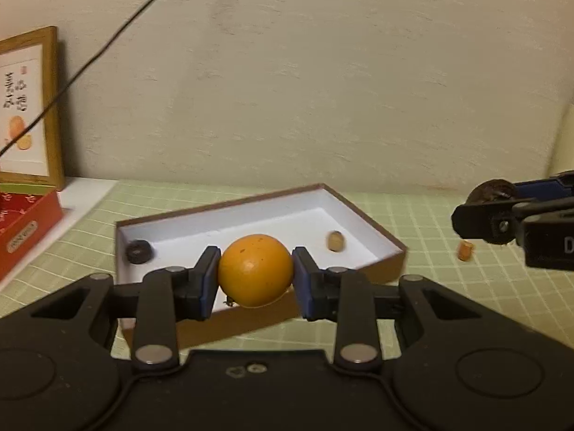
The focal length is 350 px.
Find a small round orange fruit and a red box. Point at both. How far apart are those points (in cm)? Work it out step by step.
Small round orange fruit: at (256, 269), depth ≈ 13.1 cm
Red box: at (3, 250), depth ≈ 39.3 cm
Offset in the image plane ≈ 37.7 cm
Depth offset = 39.3 − 13.1 = 26.2 cm
Total distance = √(offset in the image plane² + depth offset²) = √(37.7² + 26.2²) = 45.9 cm
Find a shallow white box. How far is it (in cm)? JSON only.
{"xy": [301, 216], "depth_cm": 55.5}
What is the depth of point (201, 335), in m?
0.315
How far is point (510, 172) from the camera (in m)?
0.576
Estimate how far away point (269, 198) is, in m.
0.539
